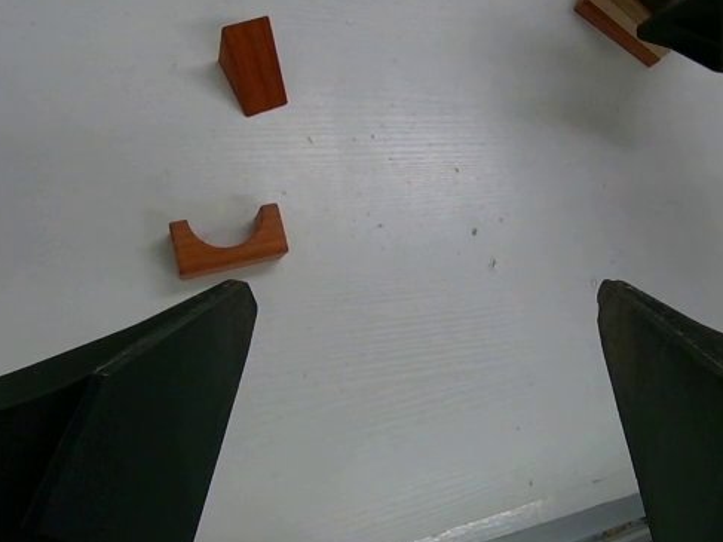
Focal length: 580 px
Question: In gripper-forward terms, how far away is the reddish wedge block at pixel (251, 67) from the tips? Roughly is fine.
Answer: 22 centimetres

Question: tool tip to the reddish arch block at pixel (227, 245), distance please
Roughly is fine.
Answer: 23 centimetres

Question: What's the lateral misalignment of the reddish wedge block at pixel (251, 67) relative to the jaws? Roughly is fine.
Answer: left 11 centimetres

